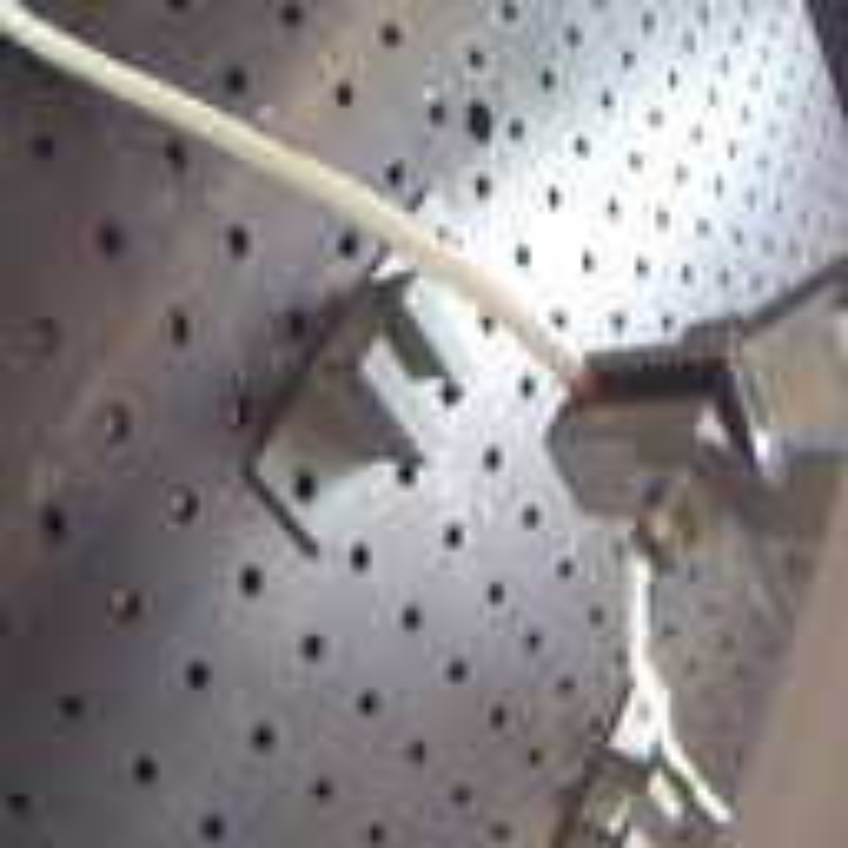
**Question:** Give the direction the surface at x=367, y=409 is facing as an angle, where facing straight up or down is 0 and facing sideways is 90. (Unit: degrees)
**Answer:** 89

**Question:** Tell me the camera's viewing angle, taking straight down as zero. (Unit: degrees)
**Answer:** 35

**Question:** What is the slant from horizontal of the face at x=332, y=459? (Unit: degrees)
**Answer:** 1

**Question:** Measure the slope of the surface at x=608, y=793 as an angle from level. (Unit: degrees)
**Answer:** 4

